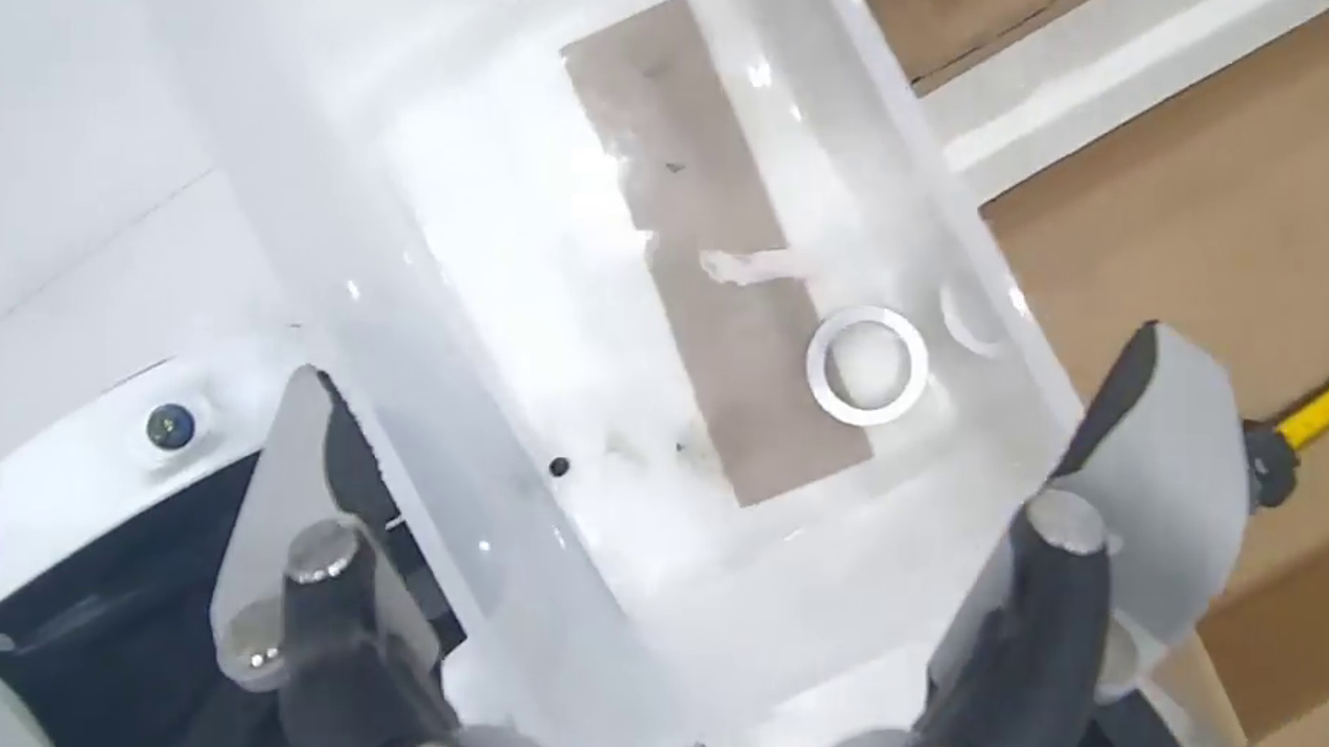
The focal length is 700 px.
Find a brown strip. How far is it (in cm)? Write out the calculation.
Position in the image: (650, 91)
Opposite edges: (622, 21), (806, 482)
Span in pixels = √((806 - 622)² + (482 - 21)²) = 496 px
Real span ≈ 21.4 cm
Distance = focal length · real span / span in pixels = 700 · 21.4 / 496 = 30.2 cm
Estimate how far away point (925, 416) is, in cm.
29.7
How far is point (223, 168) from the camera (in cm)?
21.2
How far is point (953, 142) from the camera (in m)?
0.29
